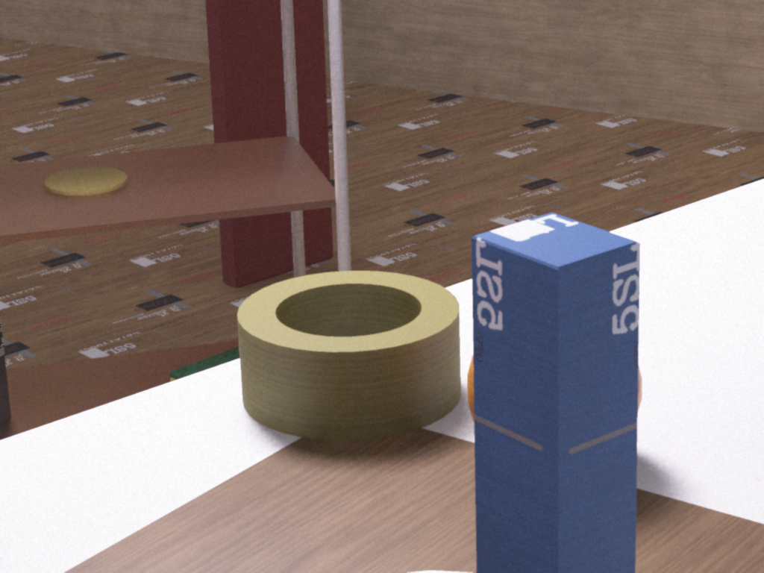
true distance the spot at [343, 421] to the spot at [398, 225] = 2444 millimetres
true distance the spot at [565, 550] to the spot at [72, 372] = 1572 millimetres
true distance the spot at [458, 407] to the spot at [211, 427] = 128 millimetres
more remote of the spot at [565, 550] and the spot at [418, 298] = The spot at [418, 298]
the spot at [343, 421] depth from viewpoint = 1008 millimetres
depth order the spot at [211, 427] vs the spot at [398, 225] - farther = The spot at [398, 225]
